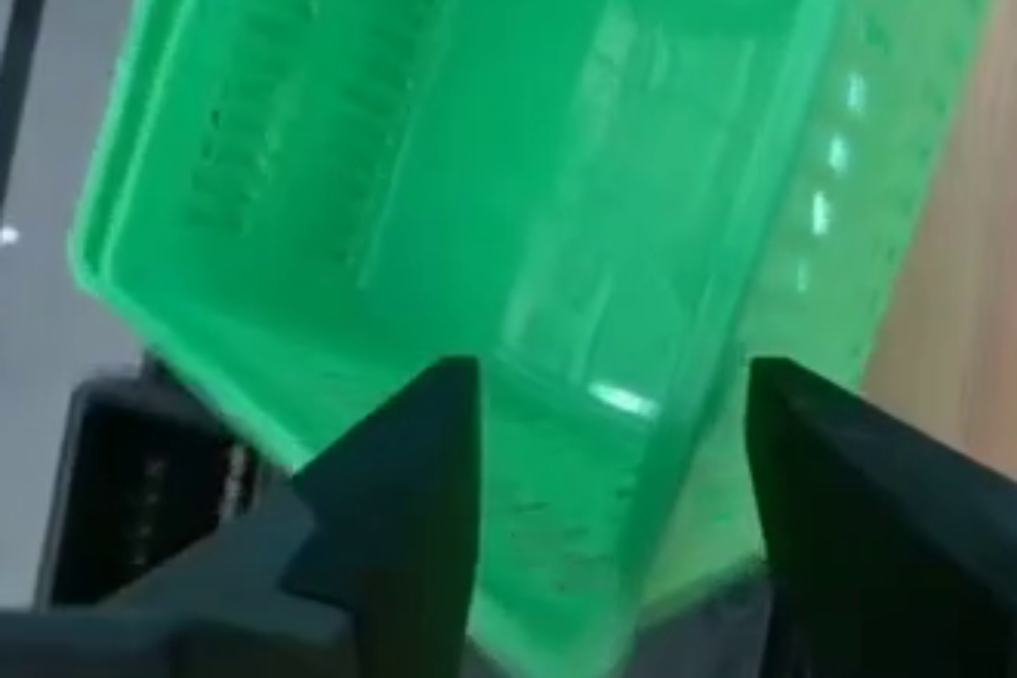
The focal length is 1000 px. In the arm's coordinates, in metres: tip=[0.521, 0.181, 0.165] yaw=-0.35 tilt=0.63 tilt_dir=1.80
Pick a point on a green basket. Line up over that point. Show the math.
Green basket: at (547, 204)
Spot straight below the gripper: (802, 411)
Gap right in the picture ≈ -0.046 m
Gap up in the picture ≈ 0.046 m
Picture right, in the arm's axes = (cos(yaw), sin(yaw)) = (cos(-0.35), sin(-0.35)) = (0.939, -0.343)
Picture up, in the arm's axes = (-sin(yaw), cos(yaw)) = (0.343, 0.939)
Move = gap right * picture right + gap up * picture up = -0.046 * (0.939, -0.343) + 0.046 * (0.343, 0.939) = (-0.027, 0.059) m
Target = tip + move = (0.521, 0.181) + (-0.027, 0.059) = (0.494, 0.240) m
Length of the move = sqrt((-0.027)^2 + 0.059^2) = 0.065 m
Lined up already (within 0.02 m)? 0.065 >= 0.02, so no
